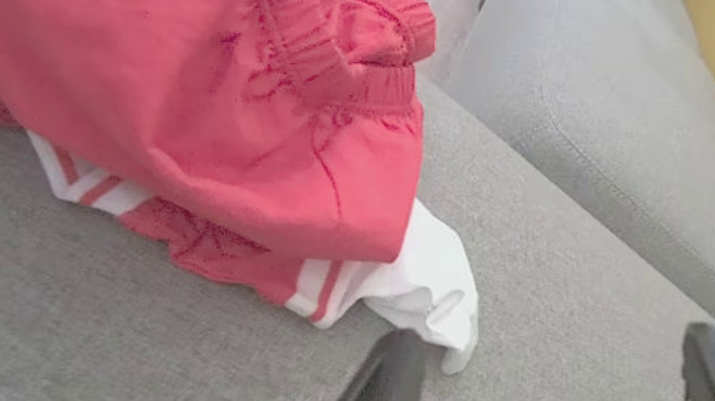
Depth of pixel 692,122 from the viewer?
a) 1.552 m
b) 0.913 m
b)
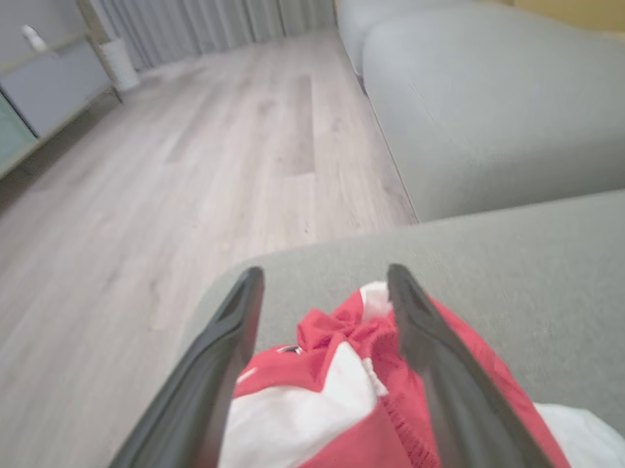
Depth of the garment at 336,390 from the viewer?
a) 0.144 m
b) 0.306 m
a)
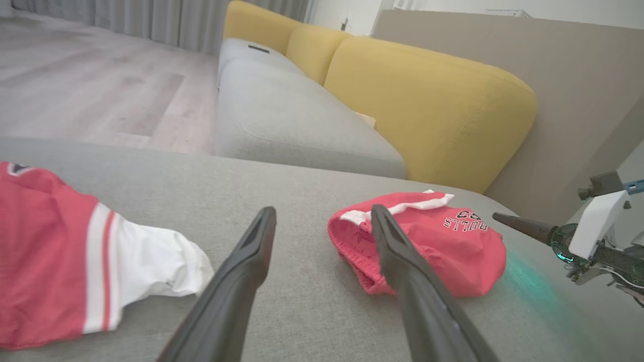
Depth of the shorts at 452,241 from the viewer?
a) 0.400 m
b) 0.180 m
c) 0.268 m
c)
